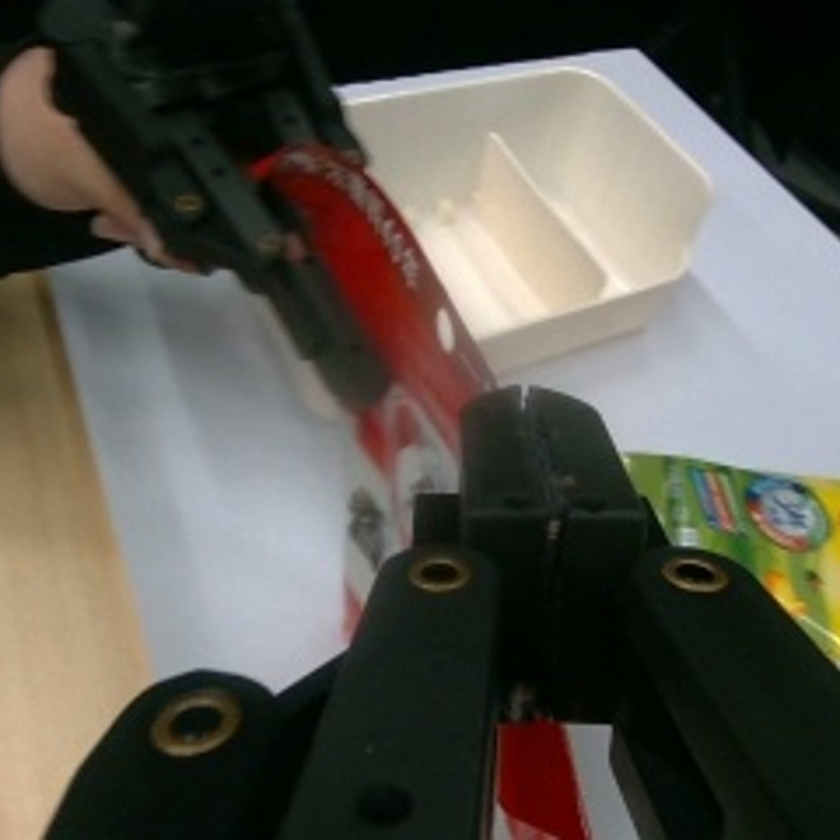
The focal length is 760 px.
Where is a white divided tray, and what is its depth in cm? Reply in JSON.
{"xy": [575, 197], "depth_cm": 48.8}
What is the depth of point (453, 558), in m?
0.07
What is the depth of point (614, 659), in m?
0.08
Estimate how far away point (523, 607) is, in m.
0.08
